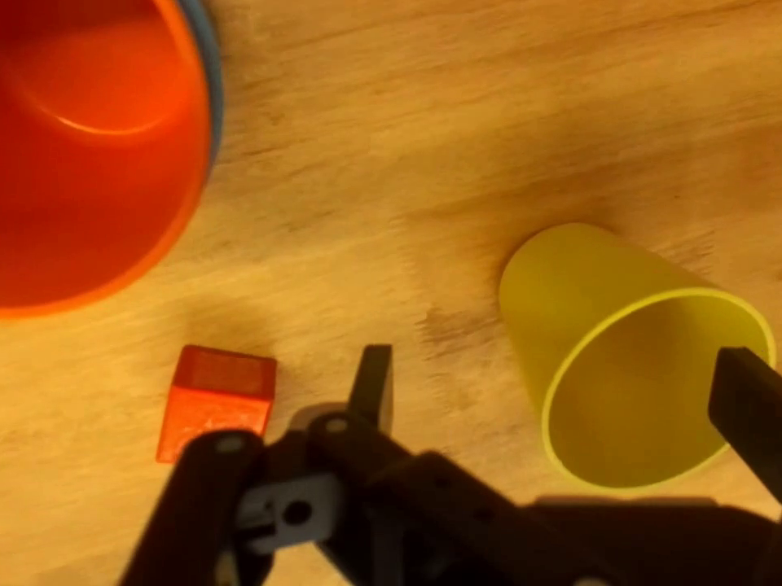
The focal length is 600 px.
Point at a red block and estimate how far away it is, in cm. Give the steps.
Position in the image: (216, 403)
Endpoints: (166, 402), (268, 419)
Size in pixels = √((268 − 166)² + (419 − 402)²) = 103 px
Actual size ≈ 3.6 cm
Distance from the camera = focal length × actual size / size in pixels = 600 × 3.6 / 103 = 21.0 cm
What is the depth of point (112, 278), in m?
0.12
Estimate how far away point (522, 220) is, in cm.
24.0
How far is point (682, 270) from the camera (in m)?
0.19
